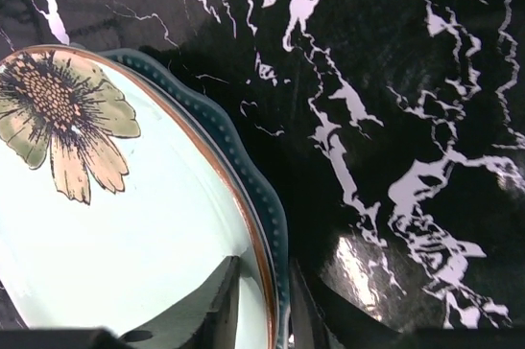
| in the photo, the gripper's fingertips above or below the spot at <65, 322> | above |
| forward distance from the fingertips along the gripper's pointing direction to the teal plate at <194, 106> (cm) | 4 |
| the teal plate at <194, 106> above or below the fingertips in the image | above |
